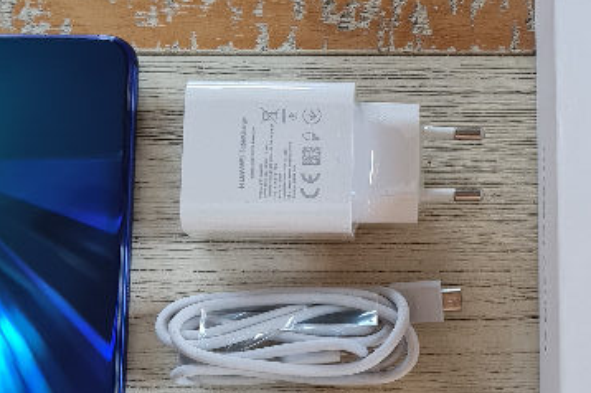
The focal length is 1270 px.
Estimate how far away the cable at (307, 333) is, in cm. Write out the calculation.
Edge pixels: (156, 320), (461, 307)
Physical size ≈ 8.7 cm
Size in pixels = √((461 − 156)² + (320 − 307)²) = 305 px
Depth = focal length × physical size ÷ size in pixels = 1270 × 8.7 ÷ 305 = 36.2 cm
